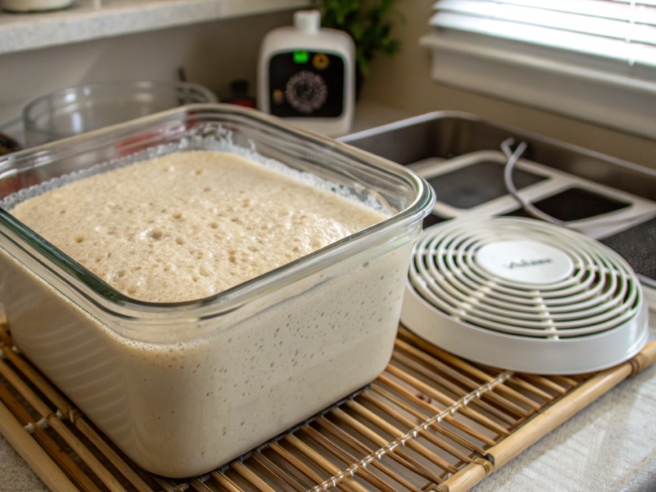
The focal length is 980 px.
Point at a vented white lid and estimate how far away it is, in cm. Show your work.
Location: (523, 297)
Endpoints: (410, 274), (645, 321)
Apparent size = sqrt((645 - 410)^2 + (321 - 274)^2) = 240 px
Actual size: about 16.5 cm
Distance = focal length * actual size / apparent size = 980 * 16.5 / 240 = 67.4 cm
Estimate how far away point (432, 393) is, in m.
0.621
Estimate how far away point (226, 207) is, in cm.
61.9
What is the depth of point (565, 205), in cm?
84.8
